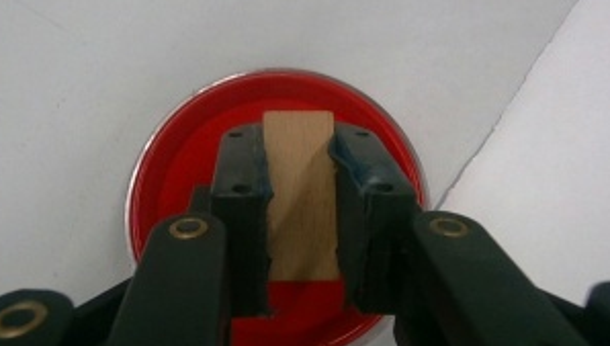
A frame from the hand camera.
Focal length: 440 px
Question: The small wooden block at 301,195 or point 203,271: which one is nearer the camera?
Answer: Point 203,271

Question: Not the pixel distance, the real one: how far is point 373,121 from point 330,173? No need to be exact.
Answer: 1 inch

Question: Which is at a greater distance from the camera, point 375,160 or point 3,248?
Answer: Point 3,248

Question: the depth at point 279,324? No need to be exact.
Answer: 4 inches

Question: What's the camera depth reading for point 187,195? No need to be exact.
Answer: 5 inches

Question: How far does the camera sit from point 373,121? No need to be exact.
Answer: 5 inches

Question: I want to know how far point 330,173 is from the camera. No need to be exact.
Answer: 4 inches

